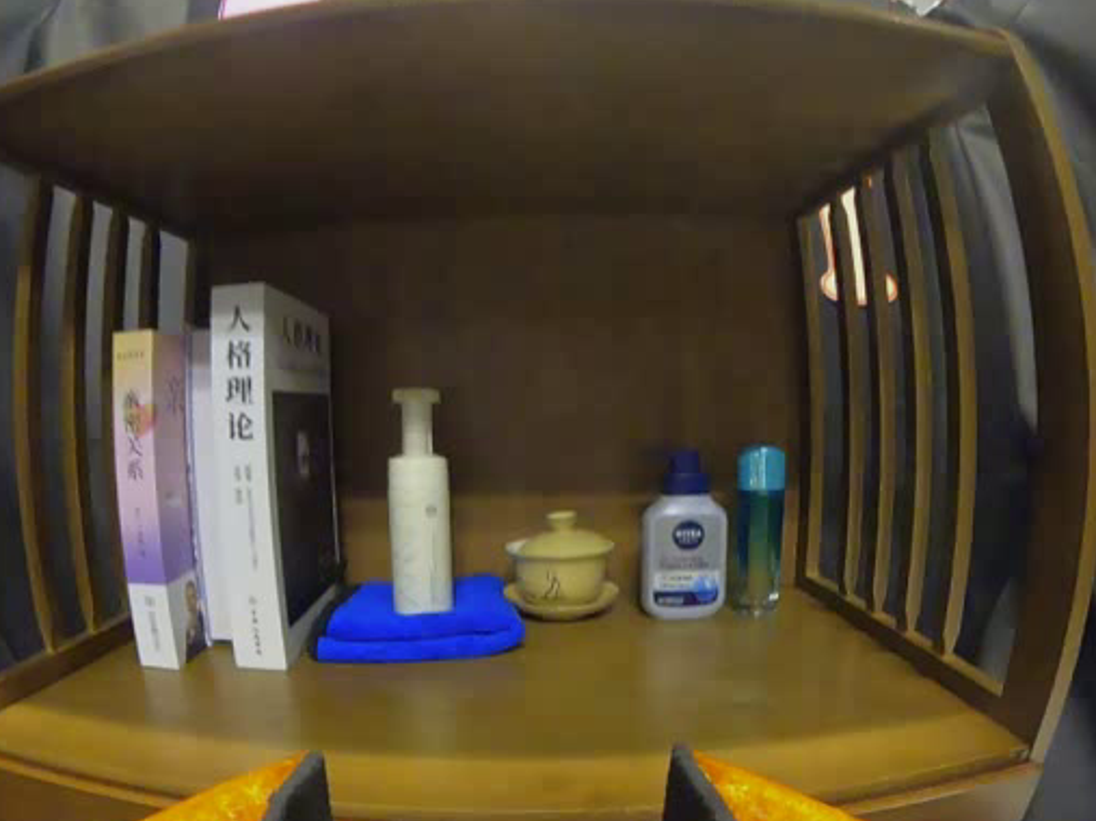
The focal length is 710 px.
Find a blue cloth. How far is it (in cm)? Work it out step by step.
Pixel: (370, 631)
Opposite edges: (325, 626), (517, 613)
Size in pixels = sqrt((517 - 325)^2 + (626 - 613)^2) = 192 px
Actual size: about 12.2 cm
Depth = focal length * actual size / size in pixels = 710 * 12.2 / 192 = 45.1 cm
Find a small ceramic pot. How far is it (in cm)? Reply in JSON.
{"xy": [563, 556], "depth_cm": 48.7}
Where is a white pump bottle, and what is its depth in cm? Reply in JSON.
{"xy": [418, 480], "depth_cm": 48.2}
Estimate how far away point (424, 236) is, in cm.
56.9
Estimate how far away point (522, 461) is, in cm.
58.1
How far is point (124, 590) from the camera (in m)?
0.437
